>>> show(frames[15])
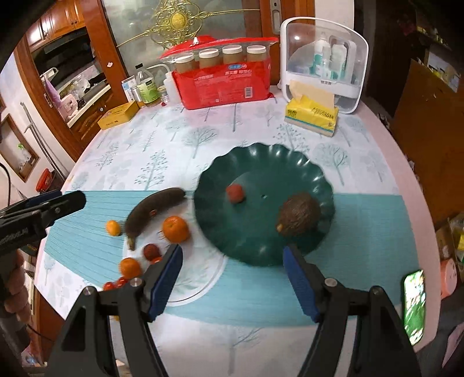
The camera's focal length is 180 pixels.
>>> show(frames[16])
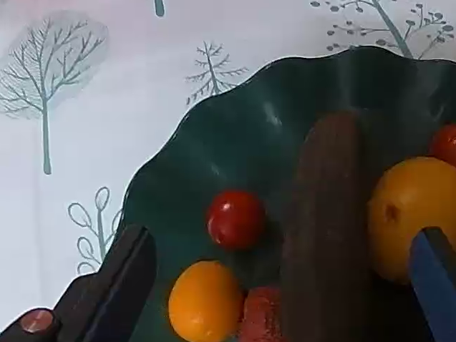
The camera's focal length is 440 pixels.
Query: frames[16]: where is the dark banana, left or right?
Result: right
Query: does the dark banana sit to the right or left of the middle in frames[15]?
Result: left
